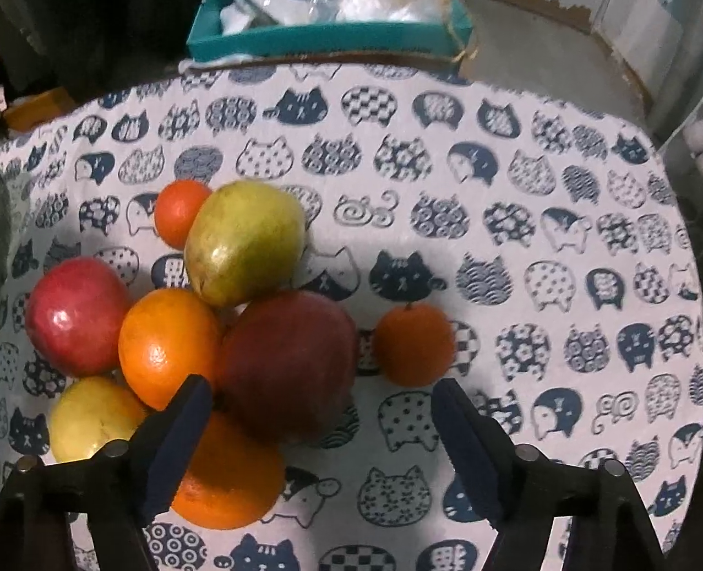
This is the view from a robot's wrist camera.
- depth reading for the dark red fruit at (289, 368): 13.1 centimeters
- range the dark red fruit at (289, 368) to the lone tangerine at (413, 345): 6.5 centimeters
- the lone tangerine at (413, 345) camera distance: 16.4 centimeters
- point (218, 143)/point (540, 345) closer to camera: point (540, 345)
